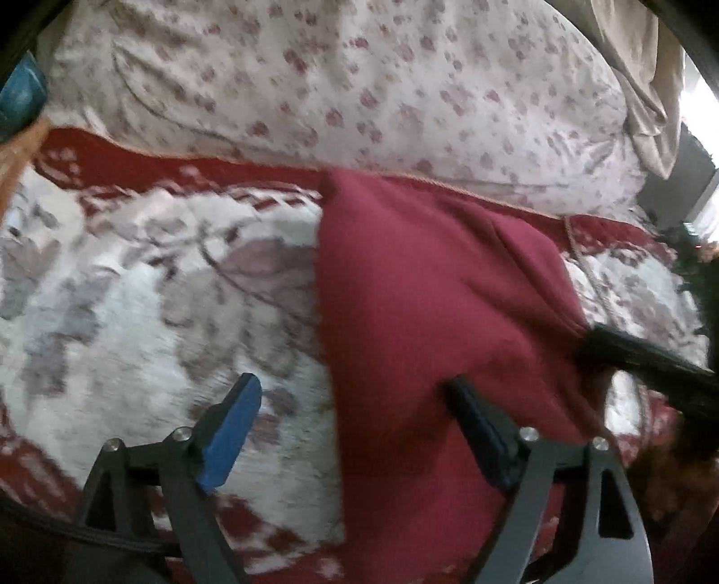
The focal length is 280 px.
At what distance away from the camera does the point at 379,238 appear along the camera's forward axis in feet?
0.517

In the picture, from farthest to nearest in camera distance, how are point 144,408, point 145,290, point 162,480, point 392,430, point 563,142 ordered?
1. point 563,142
2. point 145,290
3. point 144,408
4. point 392,430
5. point 162,480

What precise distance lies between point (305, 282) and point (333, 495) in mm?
149

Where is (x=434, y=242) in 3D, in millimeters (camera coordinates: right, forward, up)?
(51, 172, 38)

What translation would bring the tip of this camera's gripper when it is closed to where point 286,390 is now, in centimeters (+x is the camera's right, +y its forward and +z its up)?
(-4.1, 2.6, -1.8)

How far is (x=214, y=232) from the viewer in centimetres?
22.4

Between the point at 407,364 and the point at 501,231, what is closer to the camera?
the point at 407,364

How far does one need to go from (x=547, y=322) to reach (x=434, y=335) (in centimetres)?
8.5

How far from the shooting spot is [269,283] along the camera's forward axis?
0.200 metres

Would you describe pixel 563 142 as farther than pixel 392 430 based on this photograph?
Yes

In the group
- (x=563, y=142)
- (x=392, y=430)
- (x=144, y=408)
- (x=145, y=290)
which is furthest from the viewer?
(x=563, y=142)

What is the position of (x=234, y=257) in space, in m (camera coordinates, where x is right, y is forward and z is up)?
(-0.100, 0.210, 0.036)

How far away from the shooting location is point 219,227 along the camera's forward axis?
231 mm

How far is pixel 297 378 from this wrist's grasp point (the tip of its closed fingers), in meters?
0.049

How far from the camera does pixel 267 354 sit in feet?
0.547

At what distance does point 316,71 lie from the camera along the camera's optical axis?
0.986 ft

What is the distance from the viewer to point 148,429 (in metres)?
0.120

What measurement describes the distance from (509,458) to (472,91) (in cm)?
52.3

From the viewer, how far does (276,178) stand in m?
0.327

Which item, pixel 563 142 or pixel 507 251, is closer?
pixel 507 251

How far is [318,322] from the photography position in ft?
0.618

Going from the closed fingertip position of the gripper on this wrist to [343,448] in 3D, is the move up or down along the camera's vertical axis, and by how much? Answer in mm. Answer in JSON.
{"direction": "down", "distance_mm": 31}

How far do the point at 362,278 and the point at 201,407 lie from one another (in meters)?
0.121

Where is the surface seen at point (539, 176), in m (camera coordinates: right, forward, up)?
(0.358, 0.411, 0.244)

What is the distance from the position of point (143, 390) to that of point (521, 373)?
227 mm

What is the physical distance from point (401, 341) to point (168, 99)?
486 millimetres

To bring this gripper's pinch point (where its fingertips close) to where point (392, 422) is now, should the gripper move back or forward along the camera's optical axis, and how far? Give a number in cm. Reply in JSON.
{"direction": "back", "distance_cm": 2.5}
